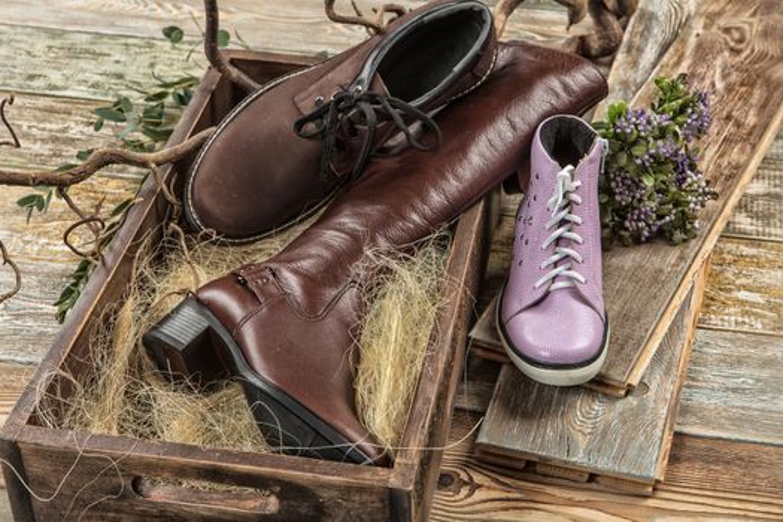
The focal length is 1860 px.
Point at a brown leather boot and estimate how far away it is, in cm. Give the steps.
Pixel: (319, 267)
Endpoints: (243, 384), (561, 52)
Size in pixels = sqrt((561 - 243)^2 + (384 - 52)^2) = 460 px
Physical size: about 39.3 cm
Depth = focal length * physical size / size in pixels = 1860 * 39.3 / 460 = 158.9 cm
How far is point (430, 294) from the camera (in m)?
1.64
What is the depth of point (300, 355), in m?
1.53
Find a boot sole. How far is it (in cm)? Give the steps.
Pixel: (266, 400)
Endpoints: (158, 322), (370, 463)
Size in pixels = sqrt((370 - 158)^2 + (463 - 322)^2) = 255 px
Physical size: about 21.1 cm
Depth = focal length * physical size / size in pixels = 1860 * 21.1 / 255 = 153.9 cm
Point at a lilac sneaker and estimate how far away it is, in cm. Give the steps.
Pixel: (557, 260)
Endpoints: (551, 382), (565, 117)
Size in pixels = sqrt((565 - 551)^2 + (382 - 117)^2) = 265 px
Physical size: about 24.3 cm
Depth = focal length * physical size / size in pixels = 1860 * 24.3 / 265 = 170.6 cm
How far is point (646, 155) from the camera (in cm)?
177.9
